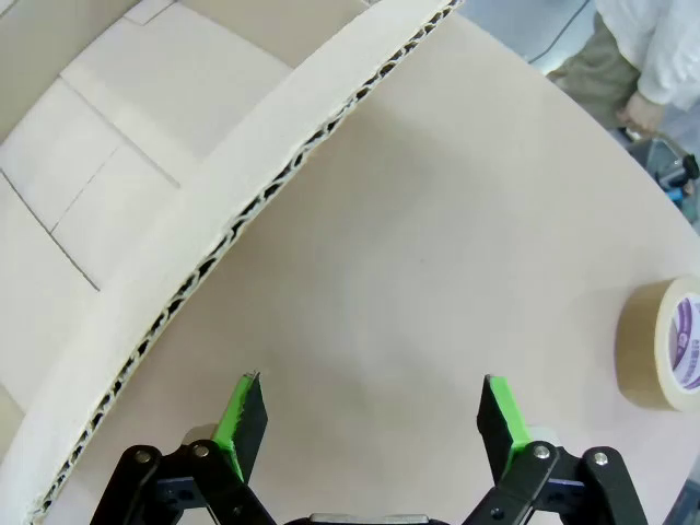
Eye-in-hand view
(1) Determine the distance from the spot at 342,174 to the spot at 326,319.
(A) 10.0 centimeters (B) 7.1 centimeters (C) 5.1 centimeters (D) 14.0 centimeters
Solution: (A)
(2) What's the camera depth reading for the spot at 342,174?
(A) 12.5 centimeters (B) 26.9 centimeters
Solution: (B)
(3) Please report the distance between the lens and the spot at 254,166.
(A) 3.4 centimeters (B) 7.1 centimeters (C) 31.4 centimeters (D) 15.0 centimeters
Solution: (D)
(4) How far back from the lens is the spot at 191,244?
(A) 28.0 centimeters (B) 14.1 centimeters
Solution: (B)
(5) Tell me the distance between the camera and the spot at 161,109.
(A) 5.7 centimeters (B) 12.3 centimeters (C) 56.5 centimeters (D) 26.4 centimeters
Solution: (D)
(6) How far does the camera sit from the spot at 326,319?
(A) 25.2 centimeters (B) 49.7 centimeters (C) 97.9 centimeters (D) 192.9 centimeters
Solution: (A)
